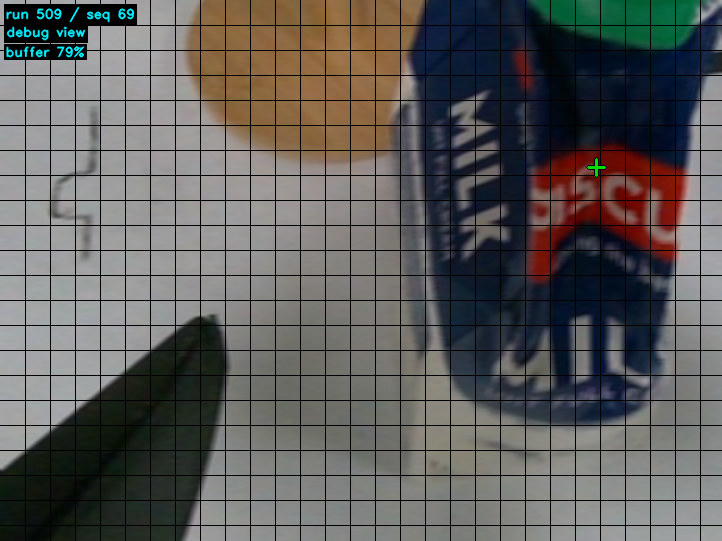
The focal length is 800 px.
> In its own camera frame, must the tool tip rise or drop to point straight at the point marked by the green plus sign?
up
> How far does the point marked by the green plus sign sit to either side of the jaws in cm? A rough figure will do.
right by 1 centimeter
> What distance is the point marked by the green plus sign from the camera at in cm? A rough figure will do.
roughly 11 centimeters
